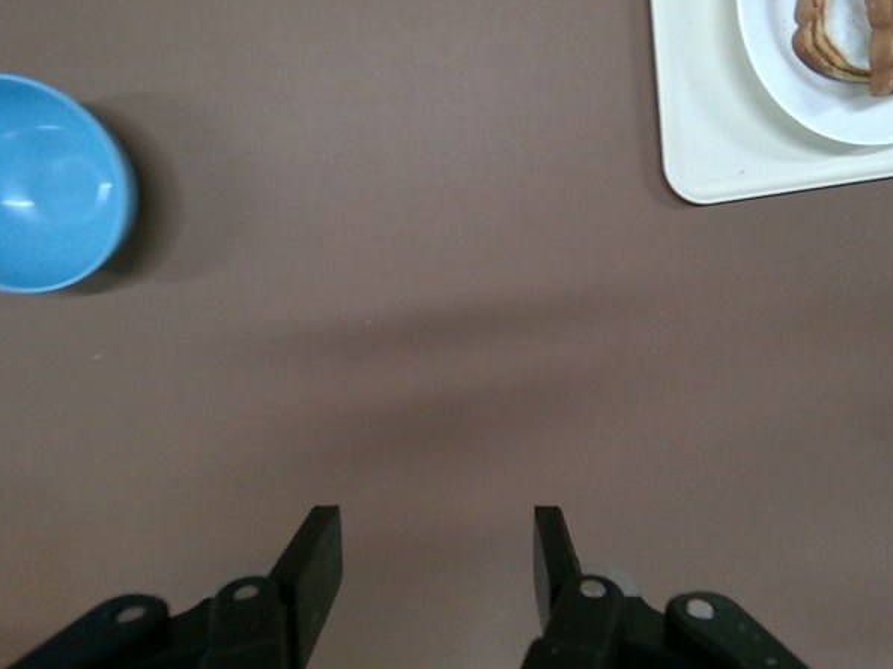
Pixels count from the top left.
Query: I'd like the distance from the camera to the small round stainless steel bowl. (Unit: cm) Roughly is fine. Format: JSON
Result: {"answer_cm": null}
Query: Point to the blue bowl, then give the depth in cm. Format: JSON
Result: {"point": [45, 184], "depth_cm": 40}
